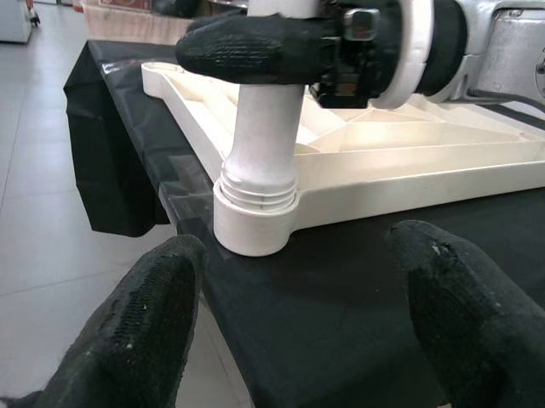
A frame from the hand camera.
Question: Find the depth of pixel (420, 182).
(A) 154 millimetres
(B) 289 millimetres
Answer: B

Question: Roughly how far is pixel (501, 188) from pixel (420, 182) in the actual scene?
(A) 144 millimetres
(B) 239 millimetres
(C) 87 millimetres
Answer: A

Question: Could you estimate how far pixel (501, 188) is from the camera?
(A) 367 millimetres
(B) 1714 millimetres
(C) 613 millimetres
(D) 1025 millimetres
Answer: A

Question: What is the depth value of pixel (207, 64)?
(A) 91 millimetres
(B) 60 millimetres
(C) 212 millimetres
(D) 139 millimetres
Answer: D

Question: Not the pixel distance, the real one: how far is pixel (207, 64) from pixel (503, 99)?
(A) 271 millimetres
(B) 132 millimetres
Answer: B

